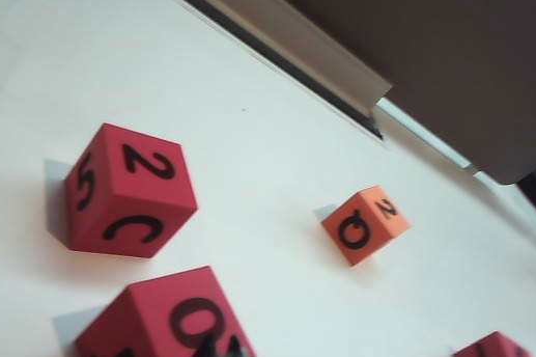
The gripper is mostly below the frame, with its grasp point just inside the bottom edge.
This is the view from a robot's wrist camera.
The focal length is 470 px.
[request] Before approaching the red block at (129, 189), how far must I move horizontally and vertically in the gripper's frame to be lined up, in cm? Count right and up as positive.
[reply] [-6.1, -4.6]
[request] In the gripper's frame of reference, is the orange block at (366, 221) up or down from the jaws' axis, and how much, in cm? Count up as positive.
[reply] -17.0
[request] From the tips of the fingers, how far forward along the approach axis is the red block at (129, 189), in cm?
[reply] 13.6
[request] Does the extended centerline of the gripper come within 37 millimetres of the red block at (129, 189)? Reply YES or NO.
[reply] NO.
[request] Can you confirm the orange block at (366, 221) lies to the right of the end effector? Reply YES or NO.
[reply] YES.
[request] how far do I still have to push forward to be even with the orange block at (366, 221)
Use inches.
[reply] 11.1
